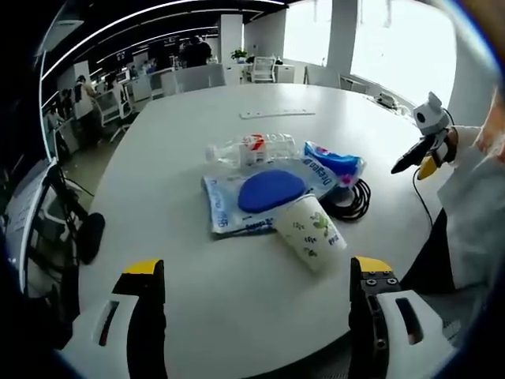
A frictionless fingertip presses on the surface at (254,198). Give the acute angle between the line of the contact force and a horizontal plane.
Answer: 85°
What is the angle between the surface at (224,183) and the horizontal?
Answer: 9°
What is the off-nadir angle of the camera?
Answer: 43°
